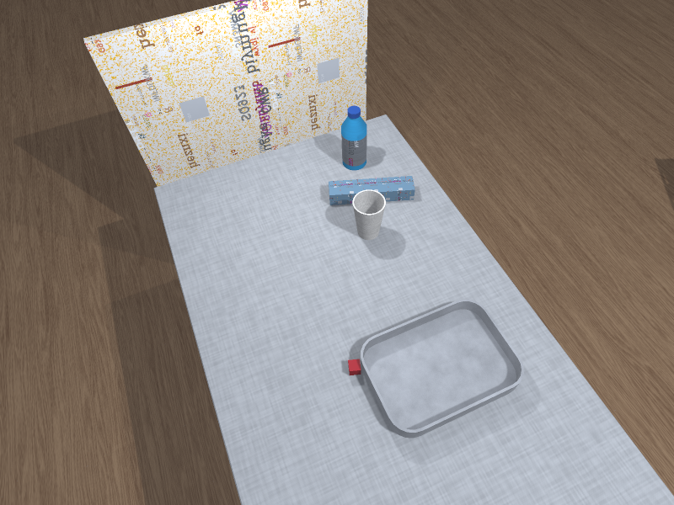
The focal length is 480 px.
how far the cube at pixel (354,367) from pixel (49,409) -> The distance separating the cube at pixel (354,367) and pixel (49,409) is roughly 115.2 centimetres.
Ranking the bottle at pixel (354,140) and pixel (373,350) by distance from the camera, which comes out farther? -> Of the bottle at pixel (354,140) and pixel (373,350), the one with the larger depth is the bottle at pixel (354,140).
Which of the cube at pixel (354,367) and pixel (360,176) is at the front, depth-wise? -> From the camera's viewpoint, the closer of the cube at pixel (354,367) and pixel (360,176) is the cube at pixel (354,367).
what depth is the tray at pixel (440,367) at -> The tray at pixel (440,367) has a depth from the camera of 91.1 centimetres.
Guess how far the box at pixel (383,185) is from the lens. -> Looking through the camera, the box at pixel (383,185) is about 113.4 centimetres away.
